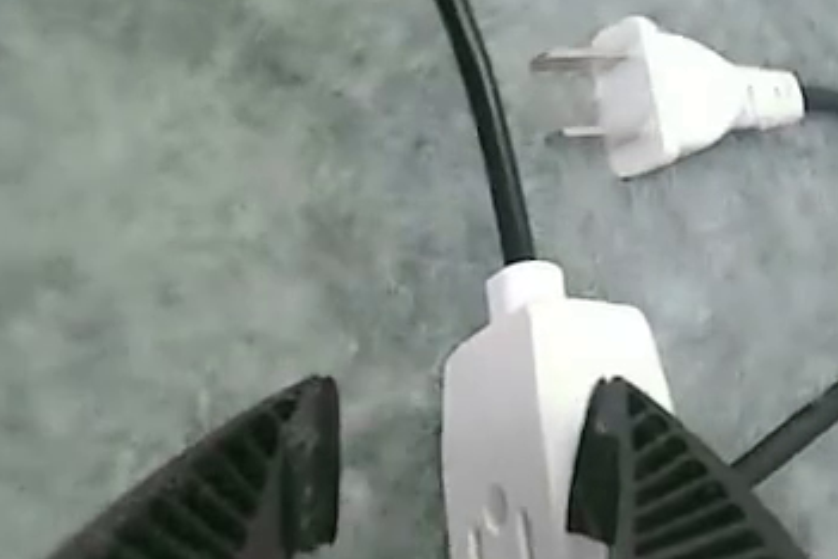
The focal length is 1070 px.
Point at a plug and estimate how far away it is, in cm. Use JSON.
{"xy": [672, 96], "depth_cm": 16.9}
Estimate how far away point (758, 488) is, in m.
0.176
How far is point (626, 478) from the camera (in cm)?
11.0
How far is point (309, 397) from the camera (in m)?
0.119
